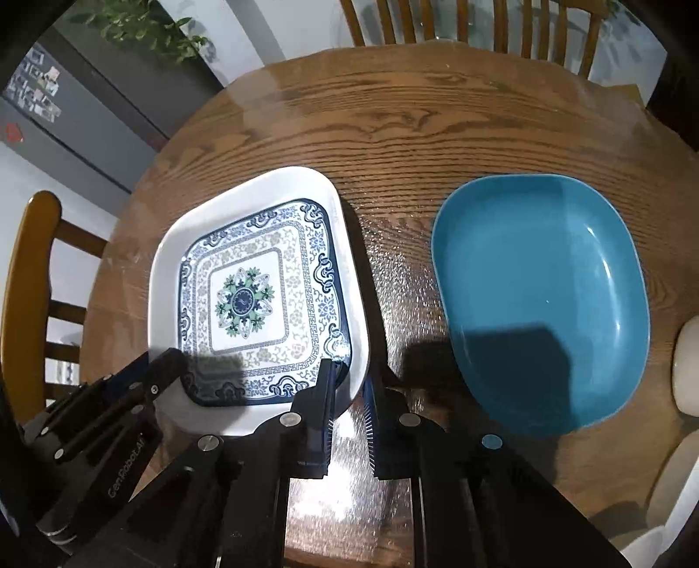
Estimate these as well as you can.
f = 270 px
The z-distance from the camera to the teal bowl at pixel 542,301 is 109 mm.
The segment joining the point at 311,79 and the teal bowl at pixel 542,301 has a length of 274 mm.
The camera sees the point at 392,96 at a depth of 171 mm.
From where the picture was taken, the point at 311,79 is about 202 mm away.
Of the point at 340,499 and the point at 224,176, the camera is farther from the point at 224,176.
